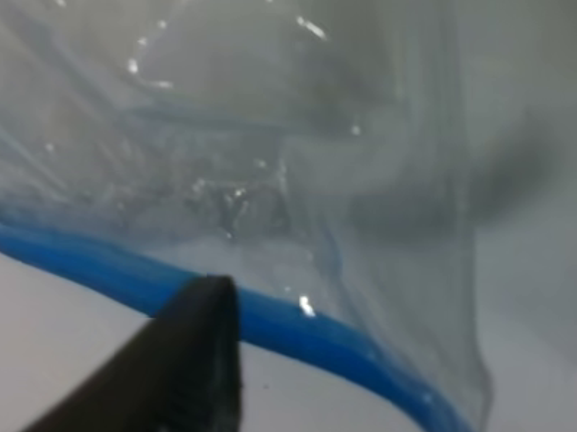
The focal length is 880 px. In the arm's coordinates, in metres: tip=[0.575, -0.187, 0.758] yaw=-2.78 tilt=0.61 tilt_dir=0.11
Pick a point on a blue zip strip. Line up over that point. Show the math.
Blue zip strip: at (302, 334)
Where the gripper would land: (474, 281)
Offset right in the image ~ -0.031 m
Offset up in the image ~ -0.017 m
Image right, in the arm's axes = (cos(yaw), sin(yaw)) = (cos(-2.78), sin(-2.78)) = (-0.935, -0.354)
Image up, in the arm's axes = (-sin(yaw), cos(yaw)) = (0.354, -0.935)
Move = offset right * image right + offset up * image up = -0.031 * (-0.935, -0.354) + (-0.017) * (0.354, -0.935) = (0.023, 0.027) m
Target = tip + move = (0.575, -0.187) + (0.023, 0.027) = (0.598, -0.160) m
Length of the move = sqrt(0.023**2 + 0.027**2) = 0.035 m
Lined up before the move (within 0.02 m)? 0.035 >= 0.02, so no
